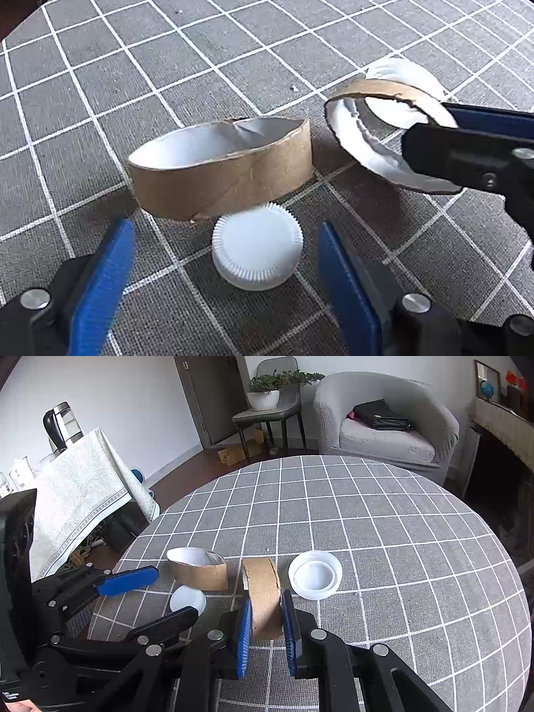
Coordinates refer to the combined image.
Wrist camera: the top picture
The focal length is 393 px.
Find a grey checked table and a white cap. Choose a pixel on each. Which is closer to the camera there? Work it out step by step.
Grey checked table: pixel (265, 2), depth ≈ 24.0 cm
White cap: pixel (256, 254), depth ≈ 12.2 cm
Depths: 12.2 < 24.0
Closer: white cap
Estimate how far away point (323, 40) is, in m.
0.214
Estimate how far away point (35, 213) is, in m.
0.139
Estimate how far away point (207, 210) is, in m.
0.128
